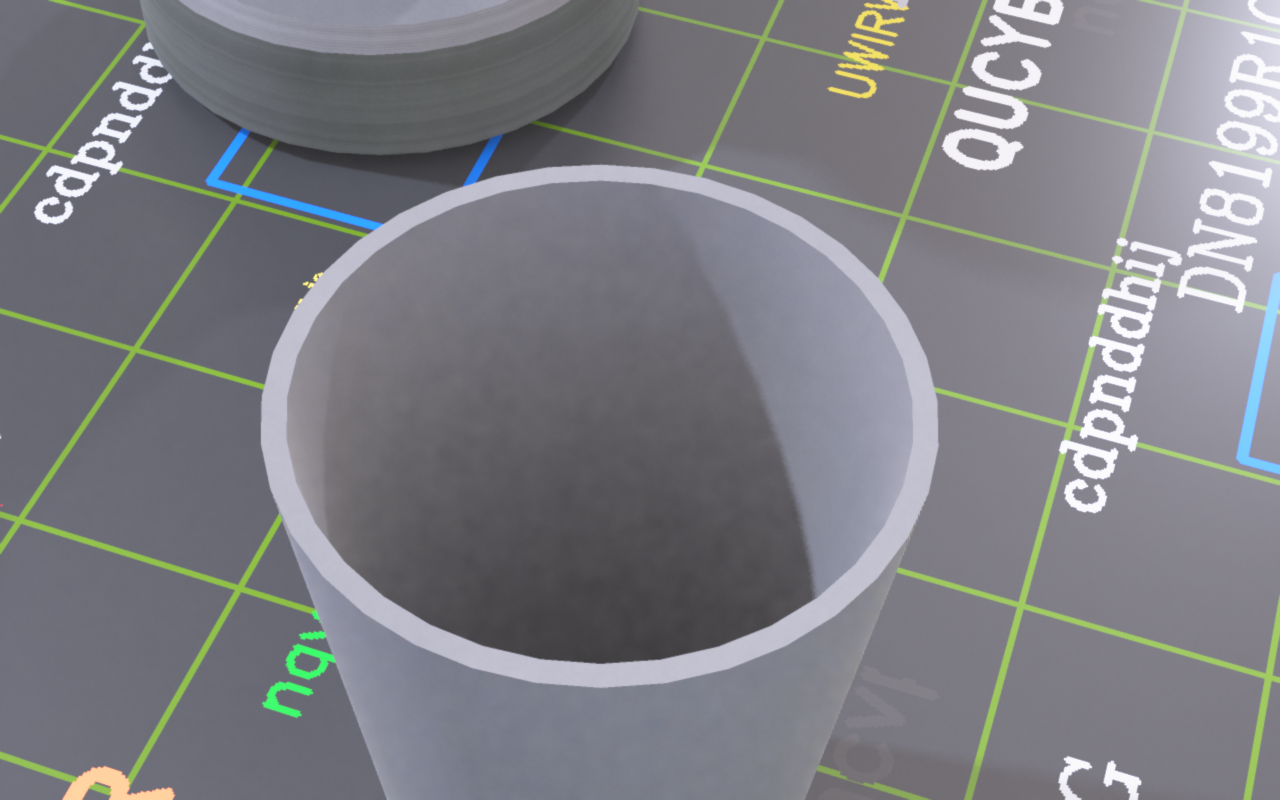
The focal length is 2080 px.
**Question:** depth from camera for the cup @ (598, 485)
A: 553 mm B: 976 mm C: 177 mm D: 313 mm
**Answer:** D

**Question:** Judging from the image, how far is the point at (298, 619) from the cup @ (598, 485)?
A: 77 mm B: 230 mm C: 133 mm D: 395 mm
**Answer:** A

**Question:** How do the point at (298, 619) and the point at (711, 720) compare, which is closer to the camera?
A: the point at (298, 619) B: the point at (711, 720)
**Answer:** B

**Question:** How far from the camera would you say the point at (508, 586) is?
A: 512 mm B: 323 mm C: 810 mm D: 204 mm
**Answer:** B

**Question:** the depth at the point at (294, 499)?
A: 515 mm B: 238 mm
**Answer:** B

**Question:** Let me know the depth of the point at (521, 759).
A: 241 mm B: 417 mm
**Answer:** A

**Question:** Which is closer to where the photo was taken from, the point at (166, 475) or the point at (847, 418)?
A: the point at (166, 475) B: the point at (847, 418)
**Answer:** B

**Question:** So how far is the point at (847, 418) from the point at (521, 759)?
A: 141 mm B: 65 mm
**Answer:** B

